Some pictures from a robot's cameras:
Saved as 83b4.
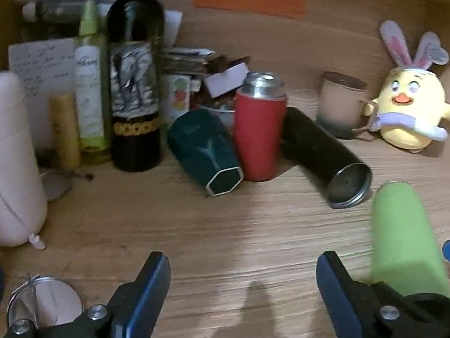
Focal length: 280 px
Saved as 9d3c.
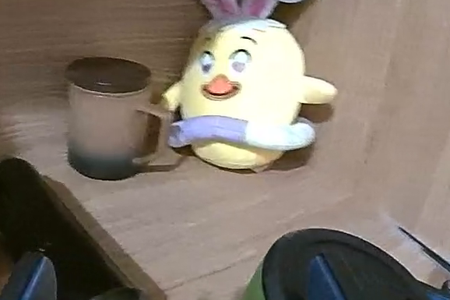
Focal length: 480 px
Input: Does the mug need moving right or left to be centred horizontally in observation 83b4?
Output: left
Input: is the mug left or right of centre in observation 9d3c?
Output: left
